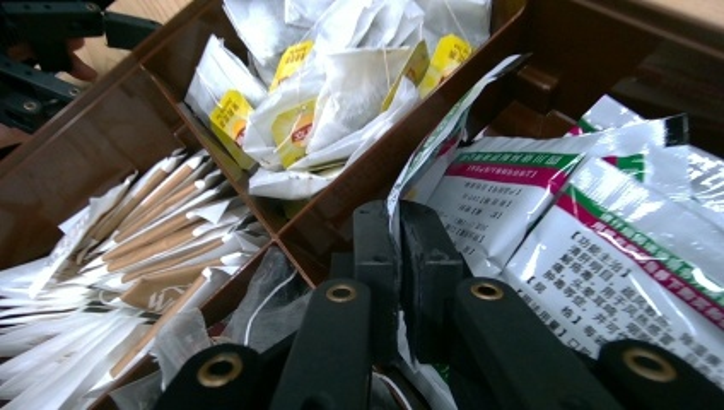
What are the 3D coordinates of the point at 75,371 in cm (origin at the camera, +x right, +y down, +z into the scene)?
(-9.7, 5.6, 12.5)

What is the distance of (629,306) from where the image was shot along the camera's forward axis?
8.6 cm

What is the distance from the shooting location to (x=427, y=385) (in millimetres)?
87

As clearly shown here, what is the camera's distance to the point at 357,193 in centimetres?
13.4

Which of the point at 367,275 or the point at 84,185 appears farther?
the point at 84,185

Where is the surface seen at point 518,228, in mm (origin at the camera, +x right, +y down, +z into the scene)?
(43, 6, 100)

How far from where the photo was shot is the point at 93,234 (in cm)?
16.4

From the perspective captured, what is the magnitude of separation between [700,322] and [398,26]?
135mm

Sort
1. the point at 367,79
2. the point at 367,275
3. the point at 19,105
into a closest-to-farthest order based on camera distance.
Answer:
1. the point at 367,275
2. the point at 367,79
3. the point at 19,105

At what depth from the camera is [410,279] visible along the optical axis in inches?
3.25

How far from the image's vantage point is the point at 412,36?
0.15m

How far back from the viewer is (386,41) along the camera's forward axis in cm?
15.3

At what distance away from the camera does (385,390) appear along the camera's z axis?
7.8 centimetres

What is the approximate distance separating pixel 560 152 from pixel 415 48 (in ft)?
0.21

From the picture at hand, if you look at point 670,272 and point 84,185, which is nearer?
point 670,272

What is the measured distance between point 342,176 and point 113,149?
144 mm
